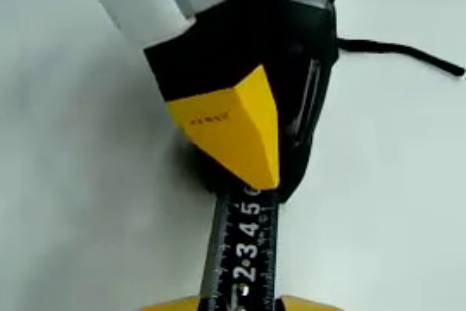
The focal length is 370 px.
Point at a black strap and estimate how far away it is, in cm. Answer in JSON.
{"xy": [356, 45], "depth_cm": 25.4}
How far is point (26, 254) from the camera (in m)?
0.128
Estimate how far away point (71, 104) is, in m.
0.192
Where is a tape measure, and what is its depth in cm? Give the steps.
Location: (245, 218)
Edge pixels: (207, 260), (274, 263)
Size in the image = sqrt((274 - 207)^2 + (263 - 260)^2) = 67 px
Actual size: about 2.5 cm
Depth = focal length * actual size / size in the image = 370 * 2.5 / 67 = 13.8 cm
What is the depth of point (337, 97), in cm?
21.7
